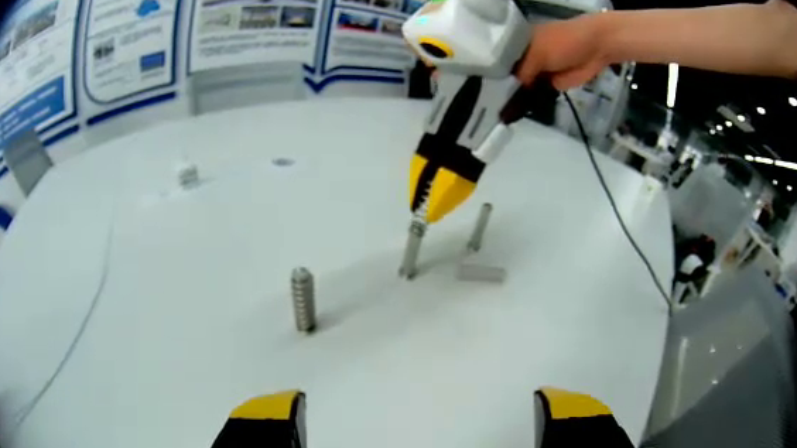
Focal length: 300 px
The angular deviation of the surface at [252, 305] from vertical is 90°.
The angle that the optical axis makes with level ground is 32°.
